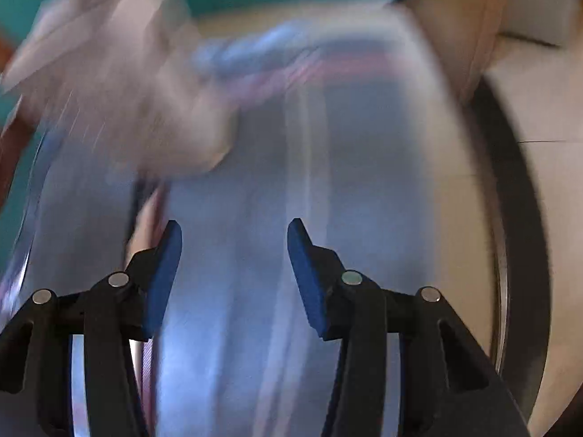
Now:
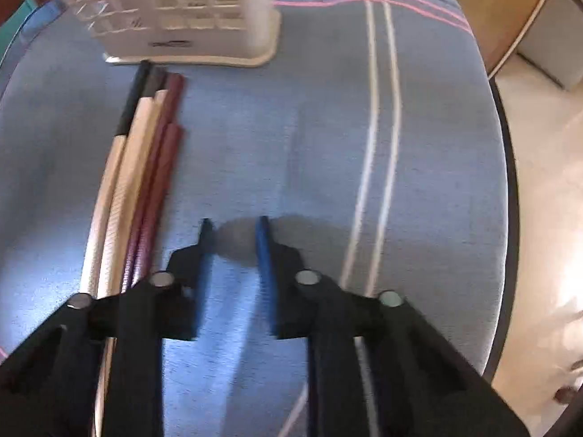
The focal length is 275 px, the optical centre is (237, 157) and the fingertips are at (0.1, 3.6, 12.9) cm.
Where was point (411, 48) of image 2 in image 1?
[328, 120]
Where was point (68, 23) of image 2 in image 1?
[75, 145]
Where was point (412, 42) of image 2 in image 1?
[330, 114]
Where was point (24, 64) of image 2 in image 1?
[49, 179]
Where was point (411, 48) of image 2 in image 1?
[328, 121]
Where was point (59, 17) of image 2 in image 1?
[67, 138]
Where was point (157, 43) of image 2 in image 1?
[142, 157]
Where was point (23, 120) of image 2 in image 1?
[56, 227]
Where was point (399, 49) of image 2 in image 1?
[317, 125]
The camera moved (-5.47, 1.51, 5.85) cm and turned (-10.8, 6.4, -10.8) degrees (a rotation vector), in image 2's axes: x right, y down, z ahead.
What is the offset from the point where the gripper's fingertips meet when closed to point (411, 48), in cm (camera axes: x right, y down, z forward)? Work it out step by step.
In image 1: (328, 120)
Lens distortion: too large to triangulate
Depth by eye ≈ 13.6 cm
Right of the camera ≈ 10.9 cm
Down from the camera ≈ -6.8 cm
From the fingertips = (right, down, depth) − fingertips = (10.9, -6.8, 13.6) − (0.1, 3.6, 12.9) = (10.8, -10.4, 0.7) cm
Would the fingertips close on that exact spot? no
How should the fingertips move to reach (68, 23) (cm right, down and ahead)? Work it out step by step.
In image 1: (75, 145)
Lens distortion: too large to triangulate
Depth by eye ≈ 19.6 cm
Right of the camera ≈ -15.5 cm
Down from the camera ≈ -12.4 cm
From the fingertips = (right, down, depth) − fingertips = (-15.5, -12.4, 19.6) − (0.1, 3.6, 12.9) = (-15.6, -16.0, 6.7) cm
Would the fingertips close on that exact spot? no
